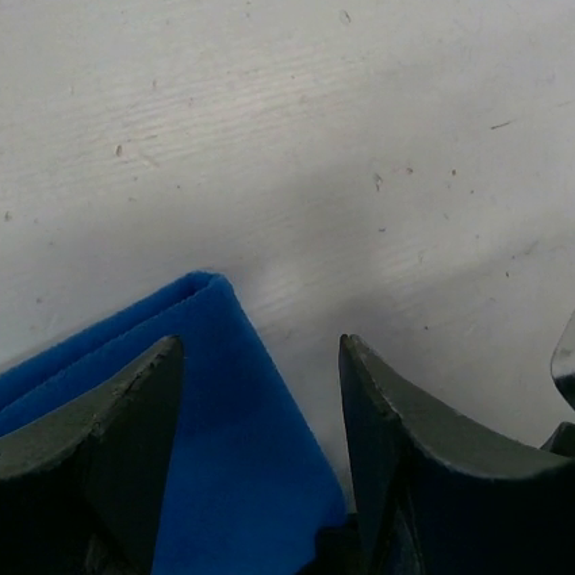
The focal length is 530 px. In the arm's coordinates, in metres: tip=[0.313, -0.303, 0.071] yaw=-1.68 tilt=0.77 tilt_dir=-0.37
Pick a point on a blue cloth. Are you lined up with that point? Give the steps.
Blue cloth: at (250, 490)
Going straight down, the gripper lands at: (235, 308)
Error right in the image ≈ 0.005 m
Error up in the image ≈ -0.072 m
Image right, in the arm's axes = (cos(yaw), sin(yaw)) = (cos(-1.68), sin(-1.68)) = (-0.109, -0.994)
Image up, in the arm's axes = (-sin(yaw), cos(yaw)) = (0.994, -0.109)
Move = error right * image right + error up * image up = 0.005 * (-0.109, -0.994) + (-0.072) * (0.994, -0.109) = (-0.072, 0.003) m
Target = tip + move = (0.313, -0.303) + (-0.072, 0.003) = (0.241, -0.300) m
Length of the move = sqrt((-0.072)^2 + 0.003^2) = 0.072 m
Lined up (within 0.02 m)? 0.072 >= 0.02, so no
